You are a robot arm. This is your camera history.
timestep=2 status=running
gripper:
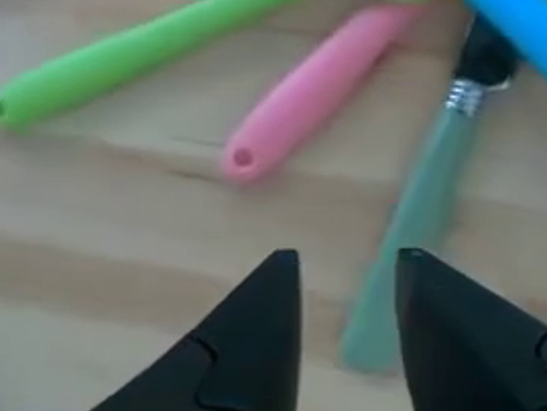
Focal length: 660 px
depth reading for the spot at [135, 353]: 267 mm.
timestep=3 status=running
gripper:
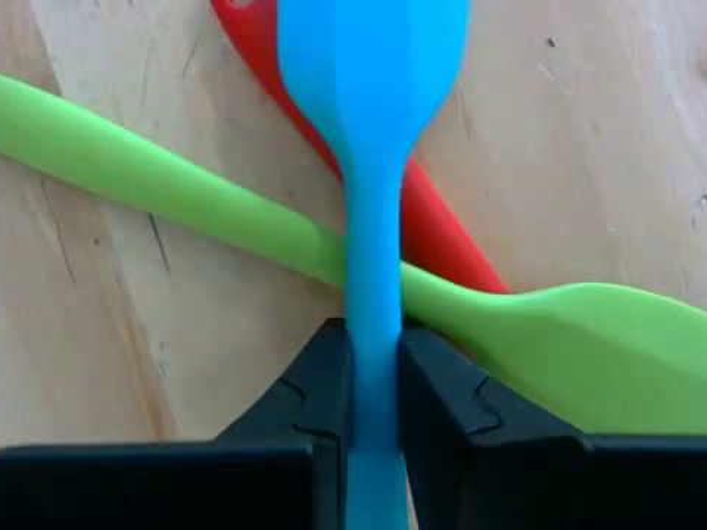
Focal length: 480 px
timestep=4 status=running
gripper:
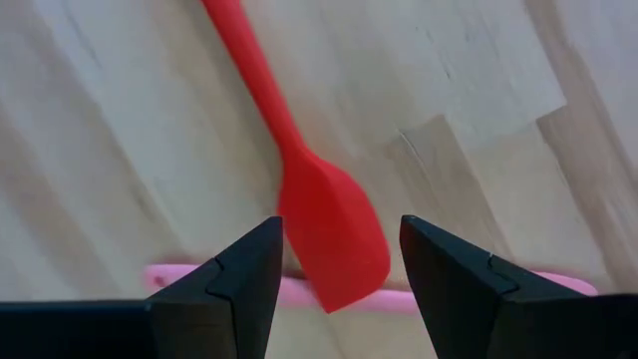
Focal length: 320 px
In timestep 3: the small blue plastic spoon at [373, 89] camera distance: 92 mm.
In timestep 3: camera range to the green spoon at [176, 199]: 106 mm.
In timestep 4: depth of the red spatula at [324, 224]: 143 mm.
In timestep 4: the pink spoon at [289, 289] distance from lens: 153 mm.
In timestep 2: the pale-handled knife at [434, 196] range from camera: 210 mm.
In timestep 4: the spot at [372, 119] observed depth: 138 mm.
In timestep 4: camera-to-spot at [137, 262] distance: 162 mm.
